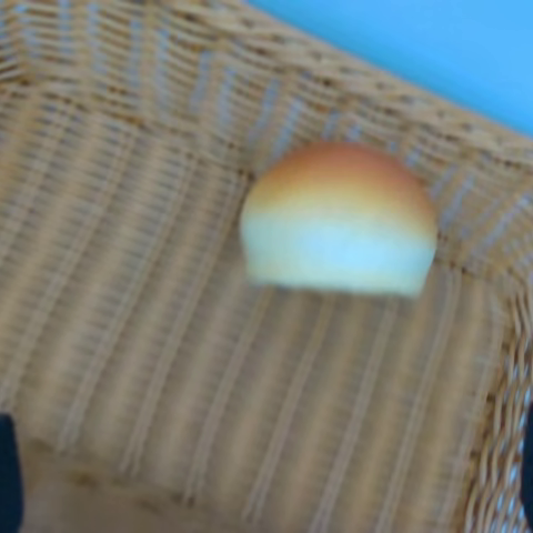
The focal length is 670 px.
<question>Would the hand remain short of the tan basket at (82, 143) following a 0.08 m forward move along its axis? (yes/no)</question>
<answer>yes</answer>
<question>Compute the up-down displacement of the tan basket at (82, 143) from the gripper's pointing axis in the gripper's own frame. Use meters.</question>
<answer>0.017 up</answer>
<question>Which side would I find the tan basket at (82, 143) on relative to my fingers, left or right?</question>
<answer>left</answer>
